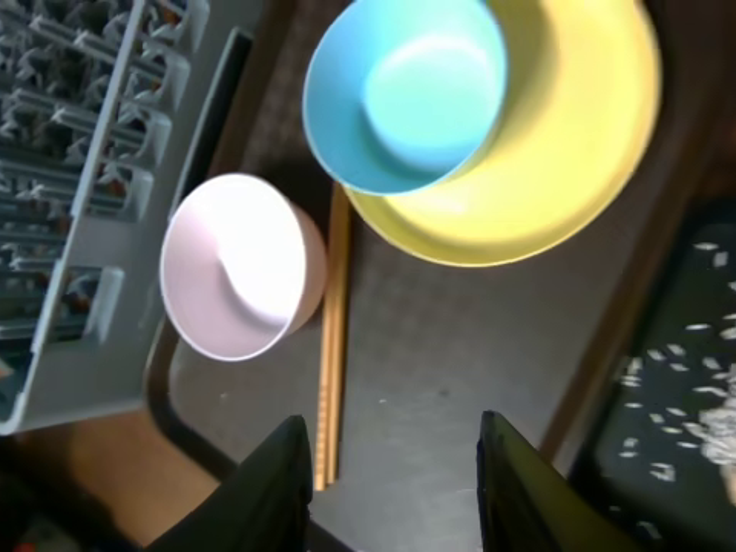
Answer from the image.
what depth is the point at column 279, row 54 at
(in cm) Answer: 36.6 centimetres
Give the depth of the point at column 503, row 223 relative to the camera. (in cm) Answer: 28.9 centimetres
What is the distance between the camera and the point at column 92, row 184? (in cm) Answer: 31.1 centimetres
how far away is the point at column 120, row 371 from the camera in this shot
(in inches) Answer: 15.2 inches
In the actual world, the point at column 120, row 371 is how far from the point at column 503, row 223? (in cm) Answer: 30.4 centimetres
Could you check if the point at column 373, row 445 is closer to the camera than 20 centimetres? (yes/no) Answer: no
